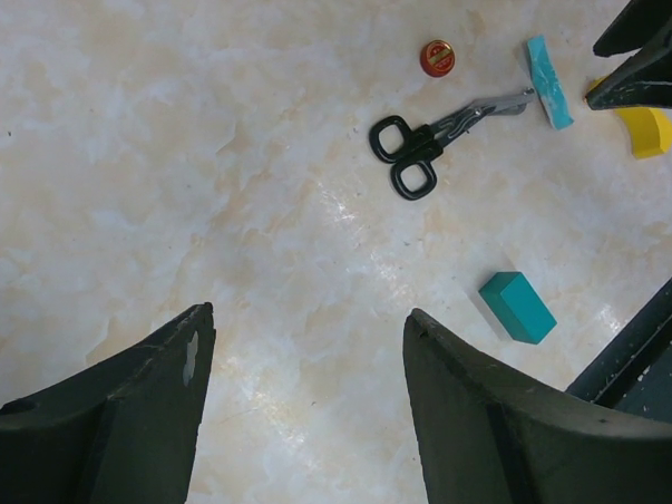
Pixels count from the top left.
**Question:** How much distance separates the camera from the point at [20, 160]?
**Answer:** about 271 millimetres

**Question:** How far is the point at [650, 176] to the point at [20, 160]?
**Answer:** about 488 millimetres

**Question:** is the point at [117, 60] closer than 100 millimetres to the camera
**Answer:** no

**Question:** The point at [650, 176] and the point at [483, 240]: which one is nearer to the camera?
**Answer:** the point at [483, 240]

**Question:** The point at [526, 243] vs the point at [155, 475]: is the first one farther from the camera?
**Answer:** yes

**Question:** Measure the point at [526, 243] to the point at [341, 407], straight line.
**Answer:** about 194 millimetres

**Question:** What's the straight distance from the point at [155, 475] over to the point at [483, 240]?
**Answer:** about 324 millimetres

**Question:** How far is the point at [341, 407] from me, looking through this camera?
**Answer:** about 331 millimetres

